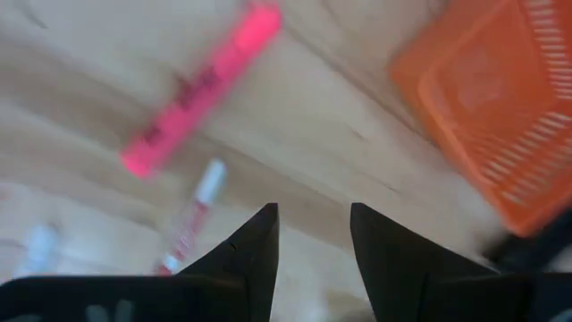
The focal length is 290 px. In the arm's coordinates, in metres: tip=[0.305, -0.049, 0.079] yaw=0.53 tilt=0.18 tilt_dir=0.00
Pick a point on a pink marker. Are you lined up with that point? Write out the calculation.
Pink marker: at (201, 85)
Going straight down, the gripper lands at: (281, 129)
Gap right in the picture ≈ -0.045 m
Gap up in the picture ≈ 0.033 m
Picture right, in the arm's axes = (cos(yaw), sin(yaw)) = (cos(0.53), sin(0.53)) = (0.863, 0.506)
Picture up, in the arm's axes = (-sin(yaw), cos(yaw)) = (-0.506, 0.863)
Move = gap right * picture right + gap up * picture up = -0.045 * (0.863, 0.506) + 0.033 * (-0.506, 0.863) = (-0.056, 0.006) m
Goal = tip + move = (0.305, -0.049) + (-0.056, 0.006) = (0.249, -0.043) m
Distance to move = sqrt((-0.056)^2 + 0.006^2) = 0.056 m
Lined up (within 0.02 m)? 0.056 >= 0.02, so no
